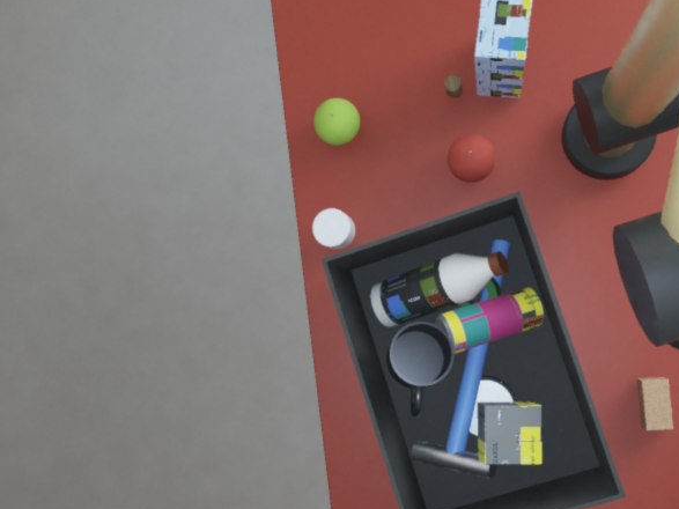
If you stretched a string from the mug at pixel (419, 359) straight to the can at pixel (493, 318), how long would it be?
~10.8 cm
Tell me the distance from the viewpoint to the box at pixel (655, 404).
Around 98.9 cm.
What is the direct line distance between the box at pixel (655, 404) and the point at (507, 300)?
Best guess: 25.1 cm.
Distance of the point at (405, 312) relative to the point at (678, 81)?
Around 45.8 cm.
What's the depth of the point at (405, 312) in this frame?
Approximately 100.6 cm.
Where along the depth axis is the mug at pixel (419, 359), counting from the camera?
About 96.6 cm.
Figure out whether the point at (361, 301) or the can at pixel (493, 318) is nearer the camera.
The can at pixel (493, 318) is in front.
